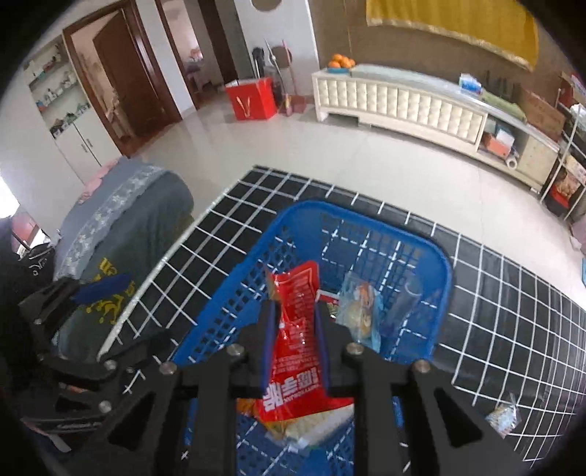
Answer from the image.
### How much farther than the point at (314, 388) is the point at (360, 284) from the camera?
approx. 12.4cm

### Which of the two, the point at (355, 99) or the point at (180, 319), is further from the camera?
the point at (355, 99)

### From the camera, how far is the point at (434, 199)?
approx. 90.6cm

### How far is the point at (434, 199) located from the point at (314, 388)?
approx. 109.1cm

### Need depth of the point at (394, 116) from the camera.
approx. 112.6cm

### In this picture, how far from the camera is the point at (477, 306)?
approx. 23.8cm

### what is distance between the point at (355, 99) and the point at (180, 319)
approx. 149.6cm

